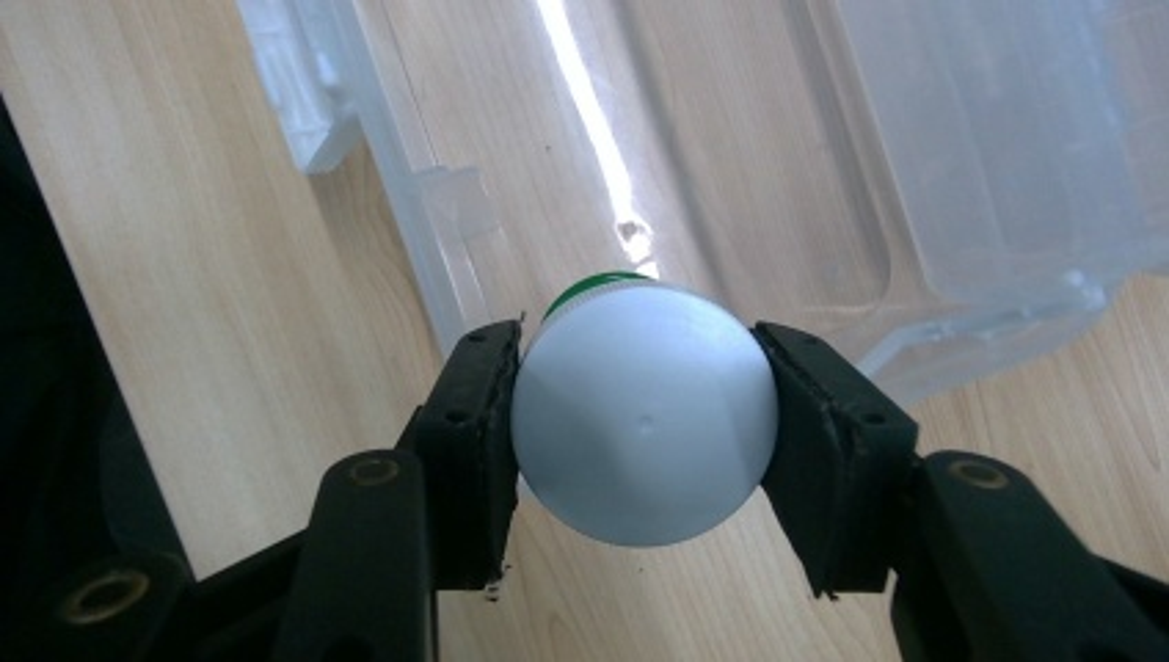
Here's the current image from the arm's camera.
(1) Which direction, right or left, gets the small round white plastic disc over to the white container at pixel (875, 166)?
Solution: right
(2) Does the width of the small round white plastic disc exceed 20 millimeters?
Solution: yes
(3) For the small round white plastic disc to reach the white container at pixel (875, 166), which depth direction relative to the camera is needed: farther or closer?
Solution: farther
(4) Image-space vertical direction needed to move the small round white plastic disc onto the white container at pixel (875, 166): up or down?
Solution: up
